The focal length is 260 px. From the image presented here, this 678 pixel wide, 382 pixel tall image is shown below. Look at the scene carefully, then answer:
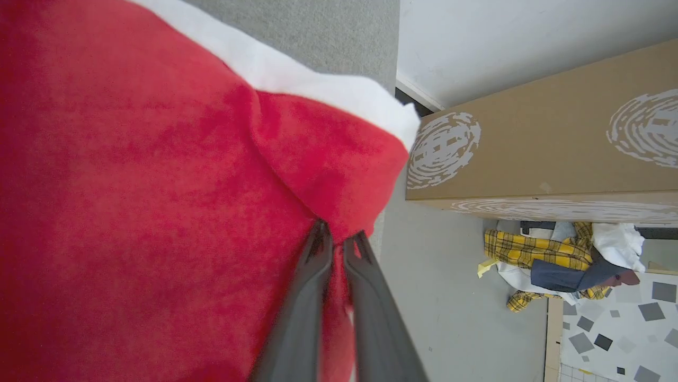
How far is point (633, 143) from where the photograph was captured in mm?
339

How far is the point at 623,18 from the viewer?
15.05 inches

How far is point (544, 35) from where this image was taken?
0.443m

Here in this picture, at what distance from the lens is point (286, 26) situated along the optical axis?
0.480 ft

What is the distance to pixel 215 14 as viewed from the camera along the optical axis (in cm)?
11.9

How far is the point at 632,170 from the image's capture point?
0.334m

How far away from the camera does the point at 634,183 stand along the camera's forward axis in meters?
0.332

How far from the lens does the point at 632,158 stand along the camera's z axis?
1.106 feet
